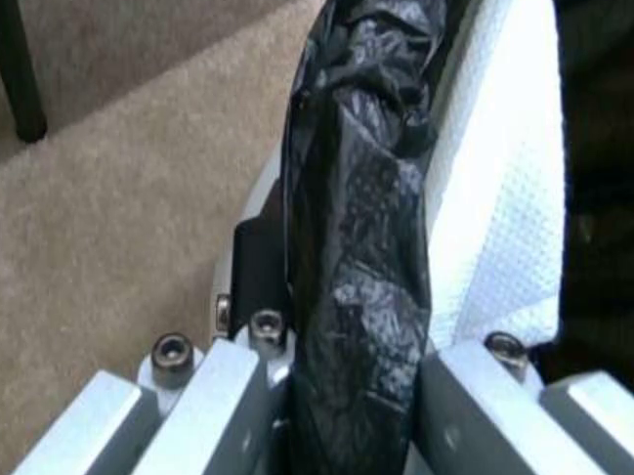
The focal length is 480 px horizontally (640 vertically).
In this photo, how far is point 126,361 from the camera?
397mm

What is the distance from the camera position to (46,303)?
0.382 metres

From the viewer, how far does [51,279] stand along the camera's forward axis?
0.388 m

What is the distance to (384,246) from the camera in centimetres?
9.5

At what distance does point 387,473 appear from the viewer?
0.308ft

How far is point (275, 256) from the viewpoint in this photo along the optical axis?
118mm

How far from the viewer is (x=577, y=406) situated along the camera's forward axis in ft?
0.270

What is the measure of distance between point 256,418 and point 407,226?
0.040 meters

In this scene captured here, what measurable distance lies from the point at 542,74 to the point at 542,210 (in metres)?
0.030

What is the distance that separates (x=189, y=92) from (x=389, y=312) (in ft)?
1.440

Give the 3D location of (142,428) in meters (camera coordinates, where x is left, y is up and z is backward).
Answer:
(0.030, -0.025, -0.080)

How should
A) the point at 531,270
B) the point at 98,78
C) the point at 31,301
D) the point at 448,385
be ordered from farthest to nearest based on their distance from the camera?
the point at 98,78 → the point at 31,301 → the point at 531,270 → the point at 448,385

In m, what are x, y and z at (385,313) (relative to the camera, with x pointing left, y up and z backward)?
(-0.013, -0.011, -0.095)

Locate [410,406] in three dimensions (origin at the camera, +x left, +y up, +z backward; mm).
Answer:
(-18, -24, -95)

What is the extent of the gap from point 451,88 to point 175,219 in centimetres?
35.6

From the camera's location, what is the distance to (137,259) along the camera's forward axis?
422mm

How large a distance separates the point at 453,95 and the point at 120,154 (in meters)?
0.383

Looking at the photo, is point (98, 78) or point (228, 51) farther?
point (228, 51)

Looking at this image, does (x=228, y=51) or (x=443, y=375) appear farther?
(x=228, y=51)

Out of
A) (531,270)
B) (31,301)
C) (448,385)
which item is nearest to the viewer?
(448,385)

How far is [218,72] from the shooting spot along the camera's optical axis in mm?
508

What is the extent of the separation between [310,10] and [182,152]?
9.03 inches

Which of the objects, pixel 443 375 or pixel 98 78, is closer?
pixel 443 375
